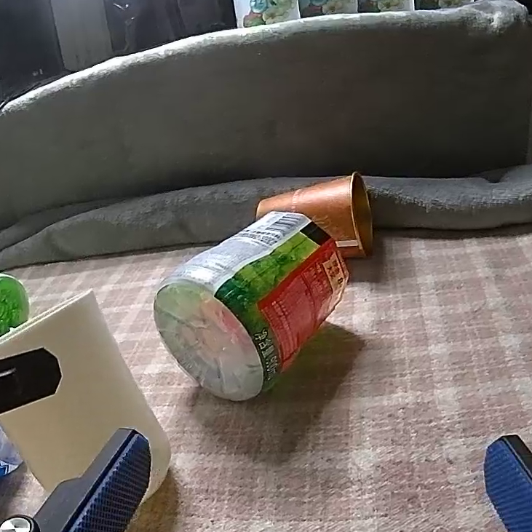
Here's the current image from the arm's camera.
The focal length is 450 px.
With the gripper opened to 5 in, will the green-labelled jar fit between the fingers? Yes or no? yes
Ranking the cup and the green-labelled jar by distance from the camera, which comes out farther? the green-labelled jar
Please tell me the depth of the grey backrest as seen from the camera. about 15.1 in
Give an estimate of the overall length of the green-labelled jar. about 4.6 in
